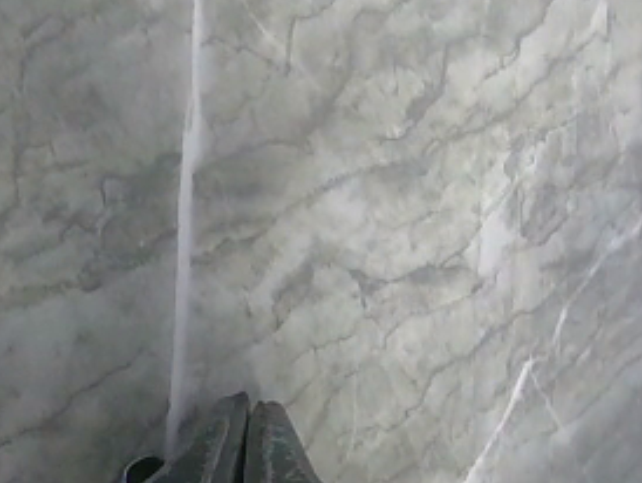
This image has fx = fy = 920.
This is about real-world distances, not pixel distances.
Judging from the image, how far is the spot at (275,277) from the spot at (383,193)?
3 centimetres
Give the 3D distance separating the spot at (324,155) and the spot at (626,291).
(a) 5 centimetres
(b) 9 centimetres
(b) 9 centimetres
Estimate how far the spot at (401,116) lies from the spot at (254,280) in the physical scene.
(a) 2 centimetres
(b) 4 centimetres
(b) 4 centimetres
